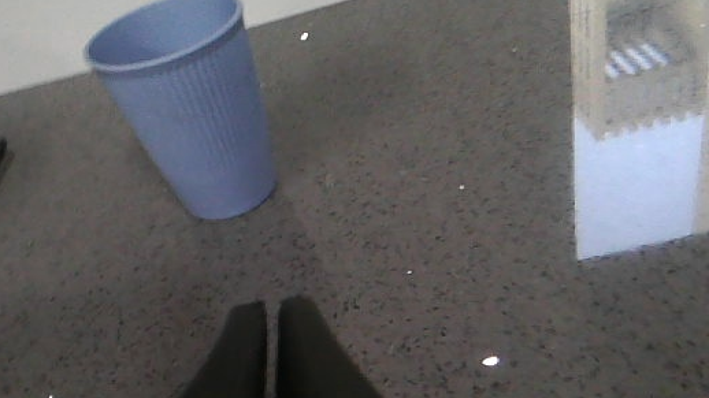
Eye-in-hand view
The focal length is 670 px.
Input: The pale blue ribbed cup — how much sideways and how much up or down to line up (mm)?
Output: 42 left; 10 up
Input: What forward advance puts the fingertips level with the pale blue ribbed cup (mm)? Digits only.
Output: 194
